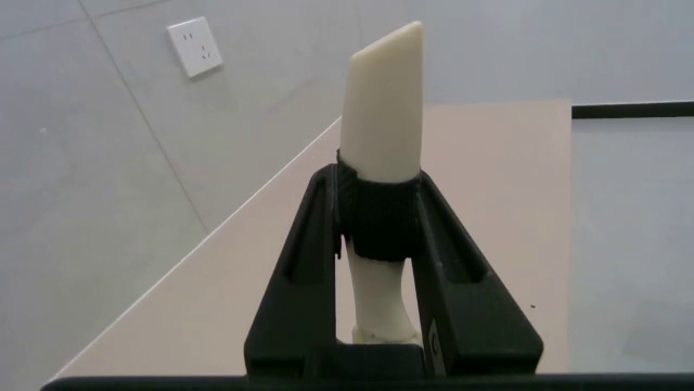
what depth is the point at [377, 130] at
No need to be exact. Answer: 9 cm
Using depth, how far is the point at [356, 166] from the point at [377, 130]? No need to be exact. Answer: 1 cm
From the viewpoint of this shot, is the point at [372, 137] under 4 cm away? (Y/N) Answer: N
